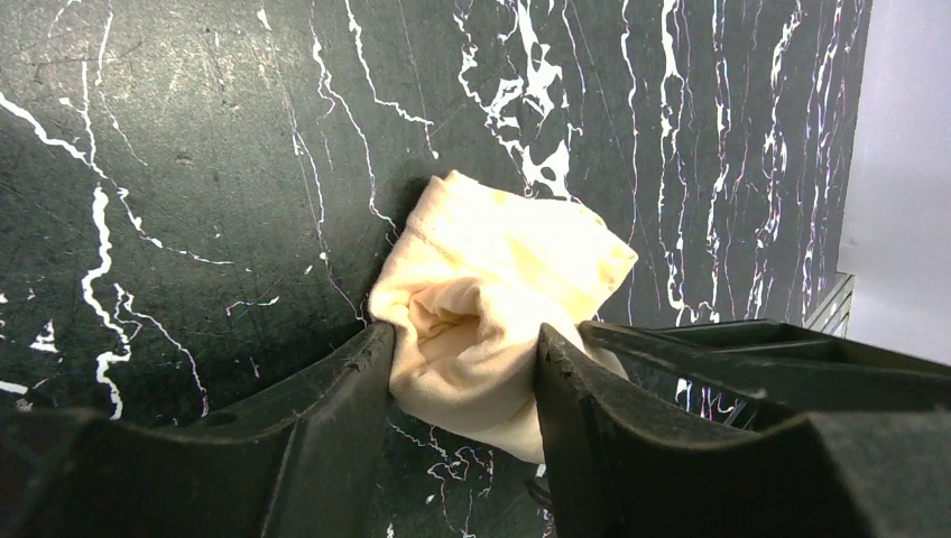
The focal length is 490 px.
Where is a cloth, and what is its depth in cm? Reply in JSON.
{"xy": [506, 262], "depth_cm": 15.5}
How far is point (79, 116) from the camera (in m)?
0.094
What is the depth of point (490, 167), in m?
0.169
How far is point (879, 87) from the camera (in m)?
0.506
